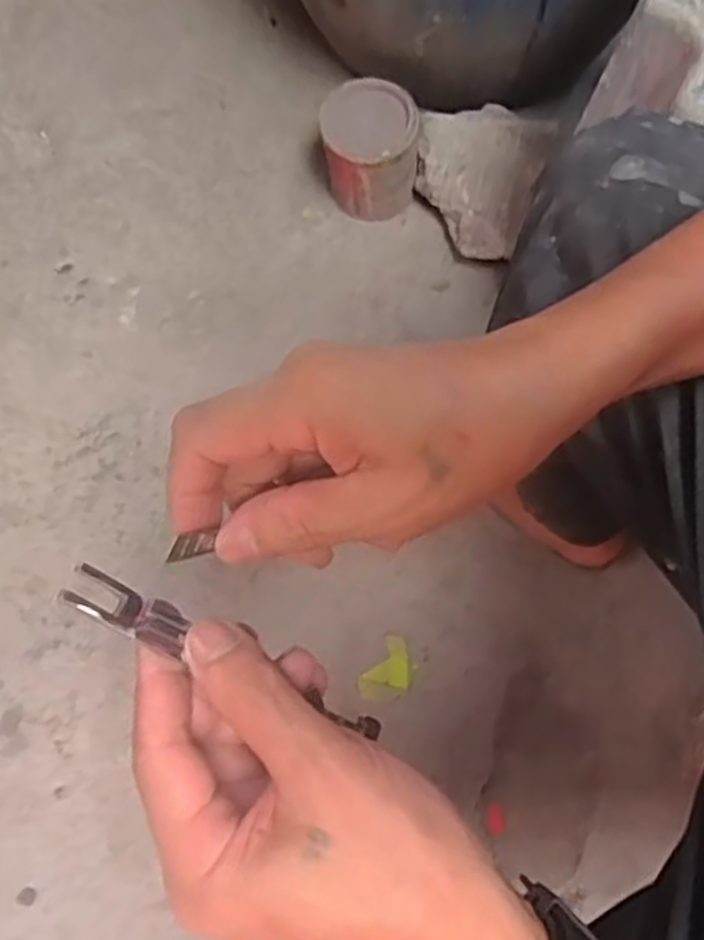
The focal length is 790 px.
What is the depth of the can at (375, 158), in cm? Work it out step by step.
Endpoints: (368, 78), (368, 221)
Physical size ≈ 15.8 cm
Size in the image = 221 - 78 = 143 px
Distance from the camera = focal length * physical size / size in the image = 790 * 15.8 / 143 = 87.3 cm
